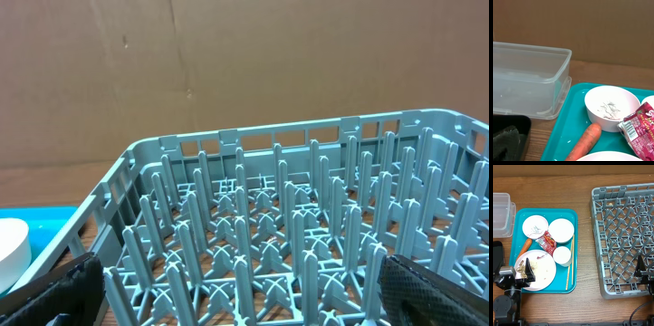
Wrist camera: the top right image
From the camera, how far is the carrot at <587, 143>, in cm? Use a full sentence.
Seen from the camera, the carrot at <587, 143> lies at a depth of 25.0 centimeters.

Where does the carrot at <587, 143> sit laterally compared with the fingertips, in cm? Use a full sentence.
The lateral offset of the carrot at <587, 143> from the gripper fingertips is 0.4 centimeters to the left.

Hand frame: the carrot at <587, 143>'s up/down offset from the tool axis, in cm? Use a full sentence.
Looking through the wrist camera, the vertical separation between the gripper's forward line and the carrot at <587, 143> is 13.1 centimeters down.

